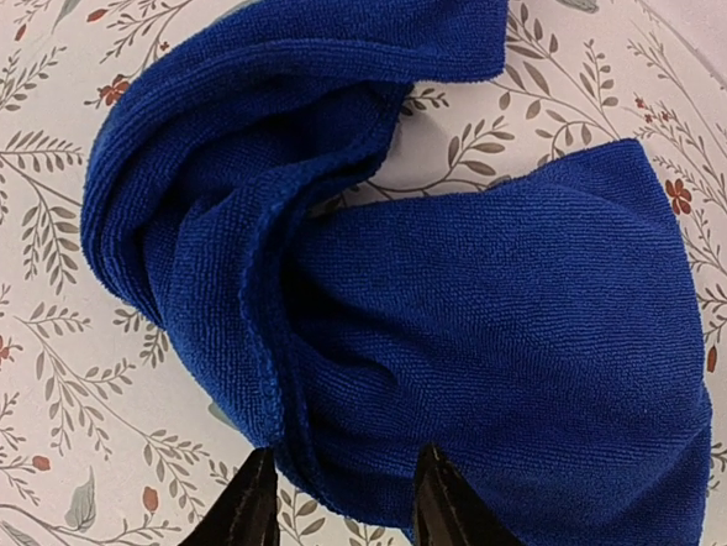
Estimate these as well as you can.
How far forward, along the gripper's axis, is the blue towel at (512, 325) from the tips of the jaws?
Looks like 2.0 centimetres.
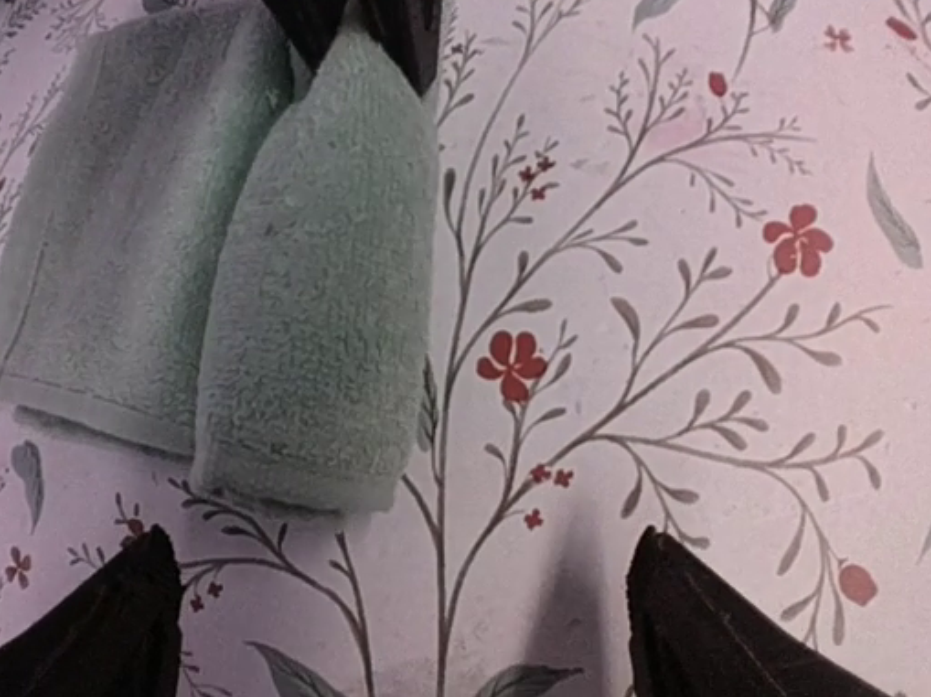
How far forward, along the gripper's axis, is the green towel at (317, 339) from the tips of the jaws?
Looks like 2.4 centimetres.
